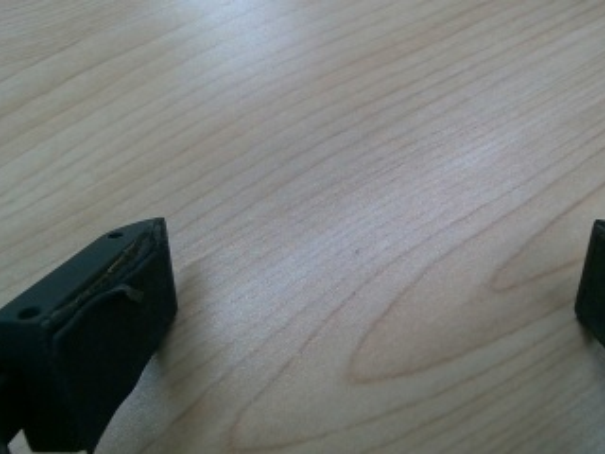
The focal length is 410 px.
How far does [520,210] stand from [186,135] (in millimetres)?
93

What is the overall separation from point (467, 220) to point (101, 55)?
0.401 feet

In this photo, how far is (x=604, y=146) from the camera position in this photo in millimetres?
108

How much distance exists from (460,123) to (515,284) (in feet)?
0.16

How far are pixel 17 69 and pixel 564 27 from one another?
17.5cm

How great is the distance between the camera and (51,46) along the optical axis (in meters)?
0.14

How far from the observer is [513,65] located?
0.399 ft

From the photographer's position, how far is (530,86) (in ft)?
0.39

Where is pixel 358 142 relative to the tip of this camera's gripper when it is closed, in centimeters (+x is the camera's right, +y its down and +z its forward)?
(-0.3, -2.5, 0.3)

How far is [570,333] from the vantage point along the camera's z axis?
0.09 meters

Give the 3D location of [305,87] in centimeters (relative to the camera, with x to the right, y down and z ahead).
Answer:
(0.1, -4.2, 12.3)

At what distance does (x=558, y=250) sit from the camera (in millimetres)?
97

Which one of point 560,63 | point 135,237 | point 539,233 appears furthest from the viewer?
point 560,63

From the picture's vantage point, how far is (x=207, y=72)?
0.13m

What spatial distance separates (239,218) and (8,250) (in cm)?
5.8

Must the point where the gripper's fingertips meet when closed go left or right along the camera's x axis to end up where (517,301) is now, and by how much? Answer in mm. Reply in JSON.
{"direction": "right", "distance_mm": 32}

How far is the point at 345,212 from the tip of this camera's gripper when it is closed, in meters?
0.01

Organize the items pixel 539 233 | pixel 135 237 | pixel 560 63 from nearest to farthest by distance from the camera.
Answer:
pixel 135 237 → pixel 539 233 → pixel 560 63

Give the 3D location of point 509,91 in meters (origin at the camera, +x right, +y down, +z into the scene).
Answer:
(0.062, -0.040, 0.118)

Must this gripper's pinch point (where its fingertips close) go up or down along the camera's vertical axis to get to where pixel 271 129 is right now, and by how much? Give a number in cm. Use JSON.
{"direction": "up", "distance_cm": 3.0}

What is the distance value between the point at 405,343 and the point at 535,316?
3.1cm

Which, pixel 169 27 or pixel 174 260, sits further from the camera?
pixel 169 27

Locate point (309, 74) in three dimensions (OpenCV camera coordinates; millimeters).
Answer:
(2, -46, 125)

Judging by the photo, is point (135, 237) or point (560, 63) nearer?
point (135, 237)

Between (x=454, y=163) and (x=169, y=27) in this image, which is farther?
(x=169, y=27)

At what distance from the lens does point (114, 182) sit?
0.11 m

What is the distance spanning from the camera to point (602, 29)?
0.12 metres
